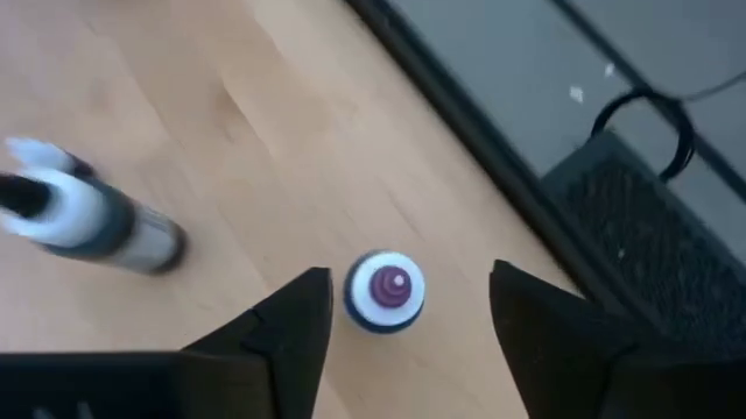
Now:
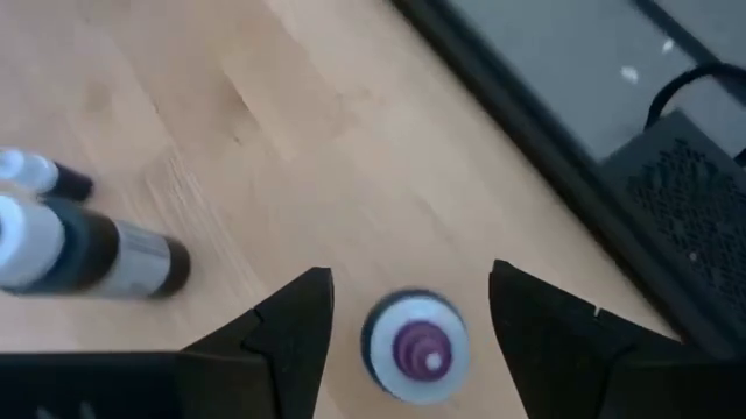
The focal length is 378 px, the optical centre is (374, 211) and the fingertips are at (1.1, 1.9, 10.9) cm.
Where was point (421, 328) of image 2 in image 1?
[389, 270]
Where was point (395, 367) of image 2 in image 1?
[372, 297]
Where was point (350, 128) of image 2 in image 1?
[331, 132]
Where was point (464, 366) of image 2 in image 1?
[422, 289]
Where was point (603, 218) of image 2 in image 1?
[542, 216]
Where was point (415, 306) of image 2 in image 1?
[384, 258]
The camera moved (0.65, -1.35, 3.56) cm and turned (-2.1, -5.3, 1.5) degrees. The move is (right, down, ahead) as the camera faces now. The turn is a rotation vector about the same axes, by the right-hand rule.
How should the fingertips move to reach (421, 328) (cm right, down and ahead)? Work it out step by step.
Same point in image 1: (389, 270)
Lens distortion: small
Corrected for the turn = (389, 270) rotated by (2.1, 5.3, -1.5) degrees = (425, 255)
Shift in y = 255 - 328 = -73 px
Pixels from centre = 255 - 211 = 44 px
Depth = (focal length * move down - pixels from centre * move ahead) / shift = (378 * (-1.35) - 44 * 3.56) / (-73) = (-510.3 - 156.64) / (-73) = -666.94 / (-73) = 9.1 cm
Right of the camera = (x - centre x) * depth / focal length = (421 - 374) * 9.1 / 378 = 1.1 cm
Down from the camera = (y - centre y) * depth / focal length = (328 - 211) * 9.1 / 378 = 2.8 cm
Offset = (right, down, depth) - fingertips = (1.1, 2.8, 9.1) - (1.1, 1.9, 10.9) = (0.0, 0.9, -1.8) cm
Is that point where the fingertips would close? yes
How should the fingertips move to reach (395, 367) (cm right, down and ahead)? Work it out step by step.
Same point in image 1: (372, 297)
Lens distortion: small
Corrected for the turn = (372, 297) rotated by (2.1, 5.3, -1.5) degrees = (409, 282)
Shift in y = 282 - 367 = -85 px
Pixels from centre = 282 - 211 = 71 px
Depth = (focal length * move down - pixels from centre * move ahead) / shift = (378 * (-1.35) - 71 * 3.56) / (-85) = (-510.3 - 252.76) / (-85) = -763.06 / (-85) = 9.0 cm
Right of the camera = (x - centre x) * depth / focal length = (395 - 374) * 9.0 / 378 = 0.5 cm
Down from the camera = (y - centre y) * depth / focal length = (367 - 211) * 9.0 / 378 = 3.7 cm
Offset = (right, down, depth) - fingertips = (0.5, 3.7, 9.0) - (1.1, 1.9, 10.9) = (-0.6, 1.8, -1.9) cm
Is that point where the fingertips would close? maybe
